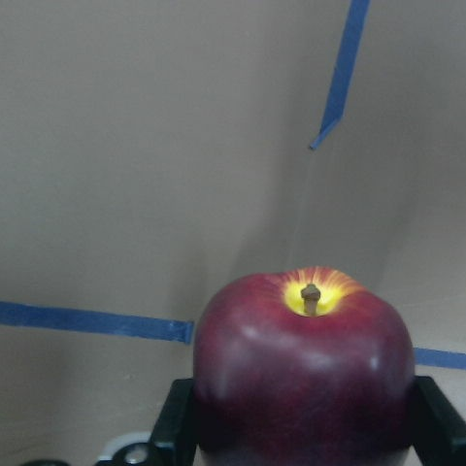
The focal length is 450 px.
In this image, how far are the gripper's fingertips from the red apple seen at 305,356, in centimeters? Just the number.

3

